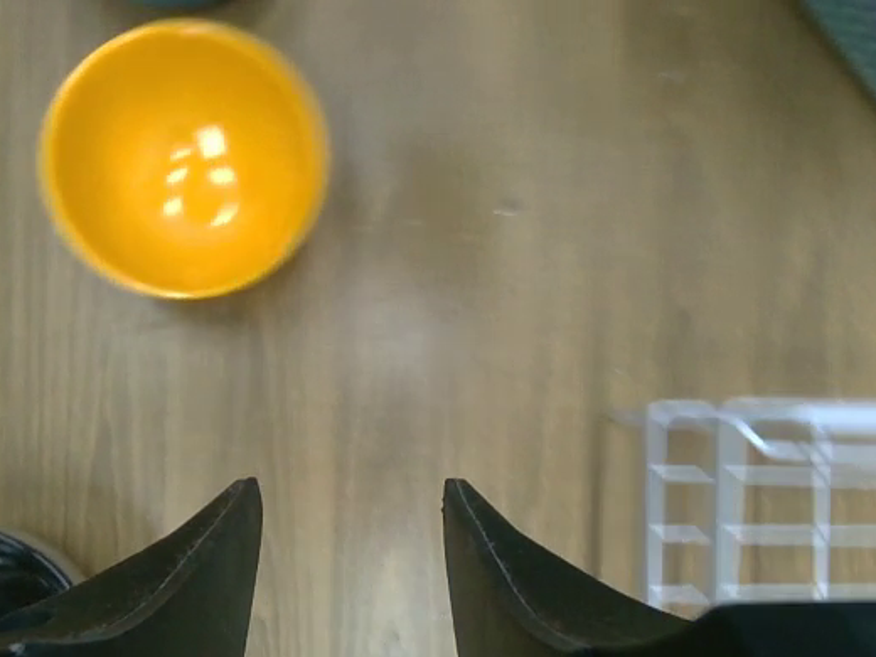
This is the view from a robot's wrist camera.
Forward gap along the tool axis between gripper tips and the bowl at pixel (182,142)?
21.6 cm

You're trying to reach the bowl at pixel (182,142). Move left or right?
left

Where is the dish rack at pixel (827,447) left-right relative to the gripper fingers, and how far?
right 24.6 cm

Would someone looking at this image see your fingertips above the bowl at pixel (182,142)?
no

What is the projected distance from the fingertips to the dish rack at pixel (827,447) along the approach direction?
12.5 cm

